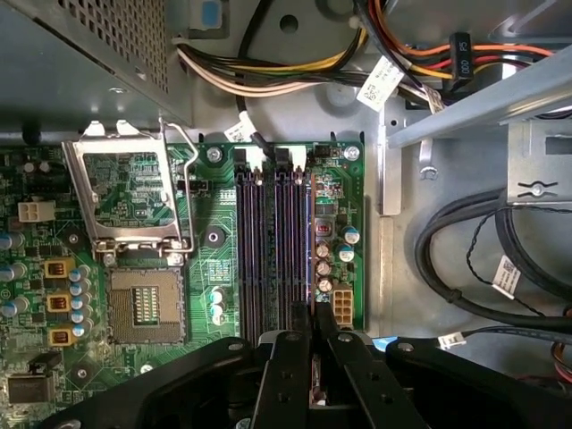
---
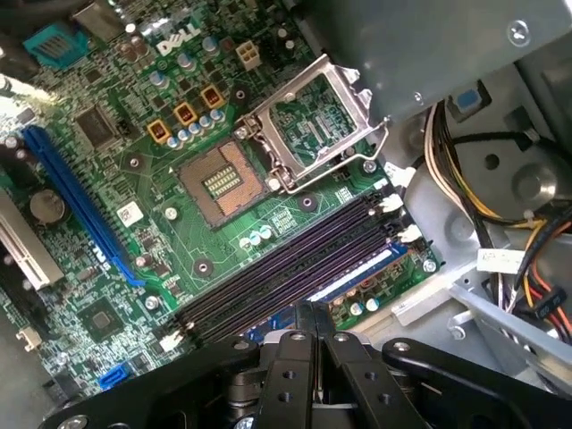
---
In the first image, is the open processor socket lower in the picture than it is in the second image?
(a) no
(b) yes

(b) yes

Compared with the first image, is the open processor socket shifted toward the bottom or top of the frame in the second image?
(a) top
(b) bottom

(a) top

